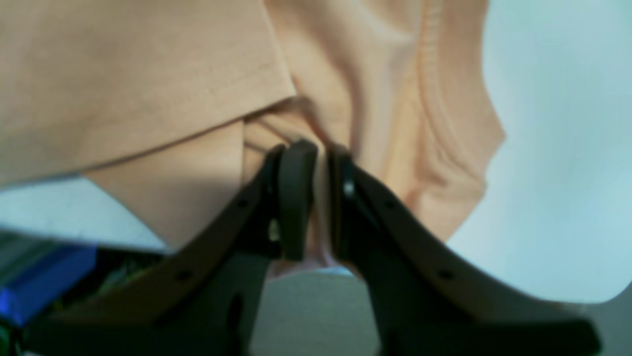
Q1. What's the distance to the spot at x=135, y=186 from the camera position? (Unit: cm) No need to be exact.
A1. Around 12 centimeters.

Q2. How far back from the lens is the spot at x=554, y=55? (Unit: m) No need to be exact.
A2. 0.14 meters from the camera.

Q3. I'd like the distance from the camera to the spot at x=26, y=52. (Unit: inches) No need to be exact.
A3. About 4 inches.

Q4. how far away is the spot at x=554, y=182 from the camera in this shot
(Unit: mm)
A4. That's 156 millimeters.

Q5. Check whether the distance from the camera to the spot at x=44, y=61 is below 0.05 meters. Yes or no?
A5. no

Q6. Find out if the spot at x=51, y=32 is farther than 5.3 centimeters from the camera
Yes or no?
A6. yes

